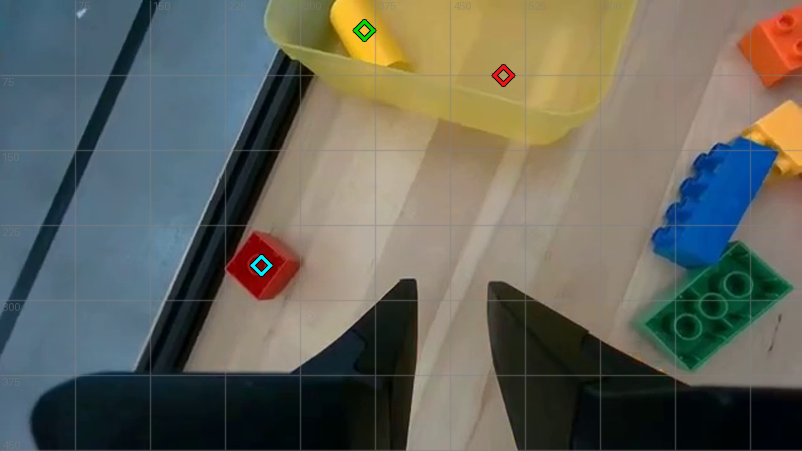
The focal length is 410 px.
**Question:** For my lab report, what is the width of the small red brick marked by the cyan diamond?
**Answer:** Approx. 3.7 centimeters.

